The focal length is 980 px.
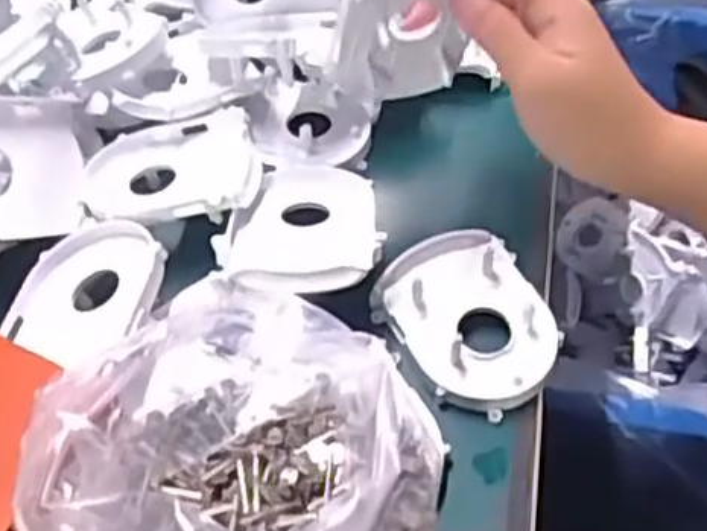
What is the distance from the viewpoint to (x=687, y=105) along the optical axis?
2.669ft

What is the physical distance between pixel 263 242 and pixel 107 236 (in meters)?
0.071

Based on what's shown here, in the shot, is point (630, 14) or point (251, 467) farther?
point (630, 14)

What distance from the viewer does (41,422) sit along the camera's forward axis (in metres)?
0.283

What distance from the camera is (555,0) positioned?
0.401 meters

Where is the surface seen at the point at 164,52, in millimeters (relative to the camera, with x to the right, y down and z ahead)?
(-99, -112, 511)

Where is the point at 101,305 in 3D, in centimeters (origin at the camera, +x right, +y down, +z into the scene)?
(-10.9, 1.6, 43.5)

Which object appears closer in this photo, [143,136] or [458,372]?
[458,372]

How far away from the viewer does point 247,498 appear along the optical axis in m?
0.320

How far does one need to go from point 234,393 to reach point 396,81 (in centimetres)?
18.2

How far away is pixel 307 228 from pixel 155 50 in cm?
12.9

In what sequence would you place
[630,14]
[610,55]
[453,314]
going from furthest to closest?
[630,14]
[453,314]
[610,55]

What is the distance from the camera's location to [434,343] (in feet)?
1.432

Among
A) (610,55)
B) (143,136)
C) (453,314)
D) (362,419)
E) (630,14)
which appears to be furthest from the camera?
(630,14)

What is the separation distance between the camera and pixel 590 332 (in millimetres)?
833

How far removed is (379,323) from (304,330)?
0.122 ft

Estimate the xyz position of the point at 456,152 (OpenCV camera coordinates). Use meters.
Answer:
(0.058, -0.063, 0.543)

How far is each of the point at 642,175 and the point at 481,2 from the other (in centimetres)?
10.4

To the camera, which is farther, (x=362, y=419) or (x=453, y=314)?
(x=453, y=314)

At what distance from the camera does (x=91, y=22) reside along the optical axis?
52.5 cm

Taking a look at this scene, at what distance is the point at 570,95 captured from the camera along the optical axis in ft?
1.332

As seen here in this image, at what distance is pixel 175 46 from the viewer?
0.516 meters

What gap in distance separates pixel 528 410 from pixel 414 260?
8.6cm
